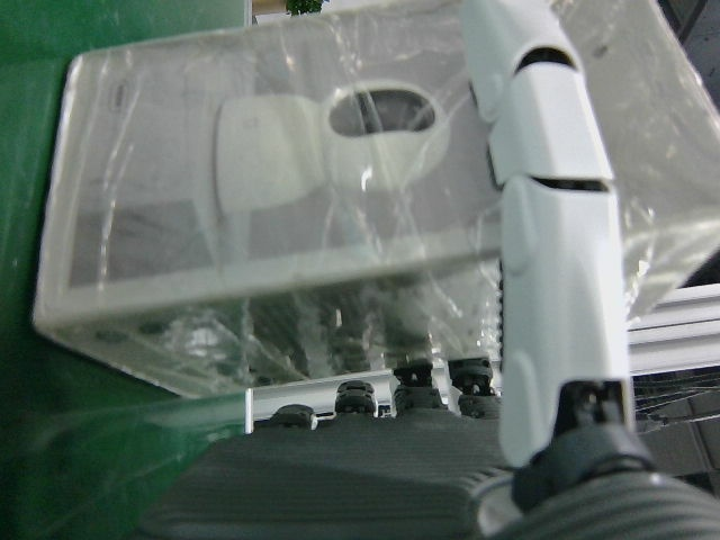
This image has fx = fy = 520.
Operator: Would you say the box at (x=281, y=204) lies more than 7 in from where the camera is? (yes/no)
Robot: no
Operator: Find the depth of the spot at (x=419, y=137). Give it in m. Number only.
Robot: 0.11
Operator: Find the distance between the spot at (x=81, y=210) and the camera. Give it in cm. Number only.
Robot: 11
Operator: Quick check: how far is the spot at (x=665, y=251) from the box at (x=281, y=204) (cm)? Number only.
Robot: 8
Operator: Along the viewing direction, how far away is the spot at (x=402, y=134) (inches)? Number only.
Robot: 4
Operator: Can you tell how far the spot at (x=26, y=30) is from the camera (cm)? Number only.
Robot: 12
